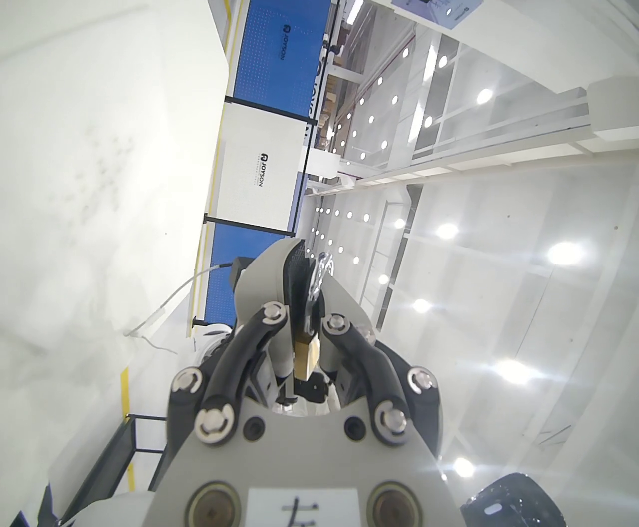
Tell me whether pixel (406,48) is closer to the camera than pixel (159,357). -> no
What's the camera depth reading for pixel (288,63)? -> about 2.60 meters
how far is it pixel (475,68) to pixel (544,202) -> about 3.70 meters
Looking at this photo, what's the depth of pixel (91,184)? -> about 0.21 meters
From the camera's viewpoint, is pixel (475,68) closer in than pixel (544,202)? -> no
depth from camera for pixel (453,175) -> about 6.30 meters
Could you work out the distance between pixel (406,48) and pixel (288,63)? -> about 7.27 meters
